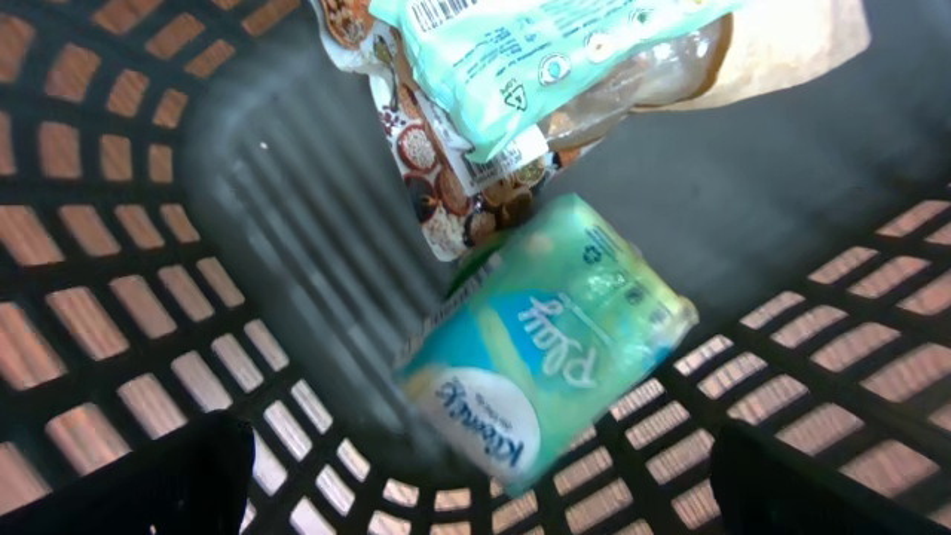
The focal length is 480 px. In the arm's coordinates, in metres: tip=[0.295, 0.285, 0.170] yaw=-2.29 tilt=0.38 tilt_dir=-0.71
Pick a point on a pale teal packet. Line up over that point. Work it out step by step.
Pale teal packet: pixel (566, 320)
Spot straight below the gripper: (474, 381)
Gap right in the image: about 0.025 m
Gap up in the image: about 0.018 m
Image right, in the arm's axes = (cos(yaw), sin(yaw)) = (cos(-2.29), sin(-2.29)) = (-0.659, -0.752)
Image up, in the arm's axes = (-sin(yaw), cos(yaw)) = (0.752, -0.659)
Move = gap right * image right + gap up * image up = 0.025 * (-0.659, -0.752) + 0.018 * (0.752, -0.659) = (-0.003, -0.031) m
Target = tip + move = (0.295, 0.285) + (-0.003, -0.031) = (0.292, 0.254) m
Distance to move = sqrt((-0.003)^2 + (-0.031)^2) = 0.031 m
Lined up before the move (within 0.02 m)? 0.031 >= 0.02, so no
